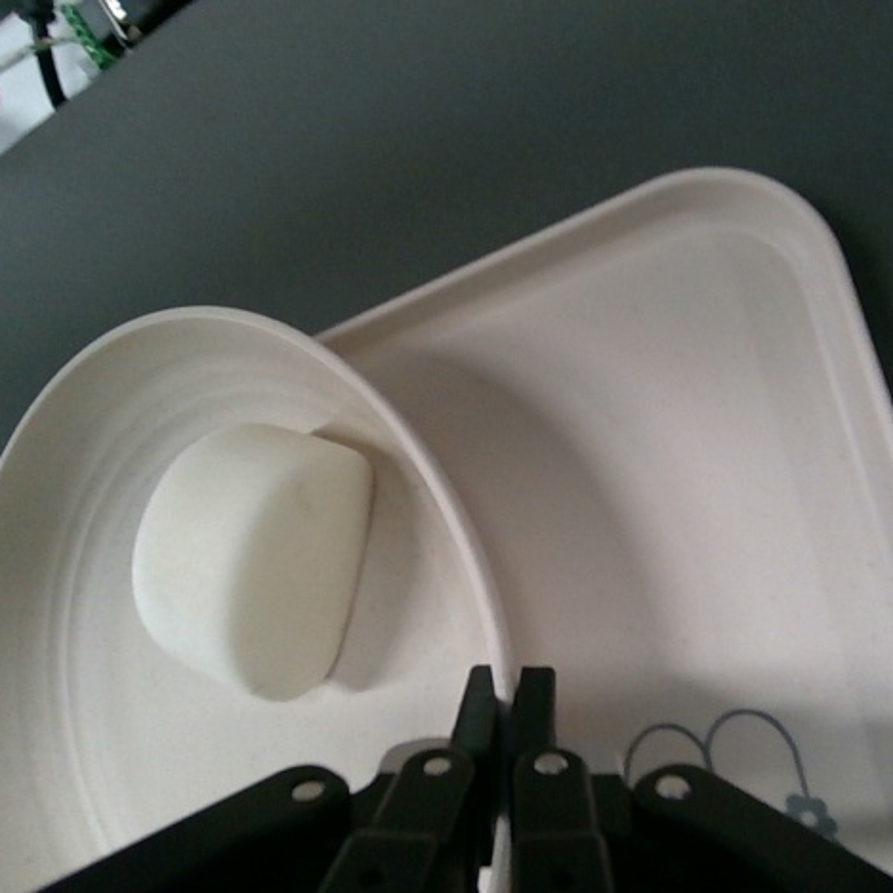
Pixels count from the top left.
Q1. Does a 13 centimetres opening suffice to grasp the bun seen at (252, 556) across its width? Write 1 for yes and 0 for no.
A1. 1

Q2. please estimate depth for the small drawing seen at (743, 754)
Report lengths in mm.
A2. 160 millimetres

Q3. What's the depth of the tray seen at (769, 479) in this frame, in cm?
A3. 16.2 centimetres

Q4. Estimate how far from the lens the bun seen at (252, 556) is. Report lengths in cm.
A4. 17.3 centimetres

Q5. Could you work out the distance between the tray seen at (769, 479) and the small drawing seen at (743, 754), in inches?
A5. 2.4 inches

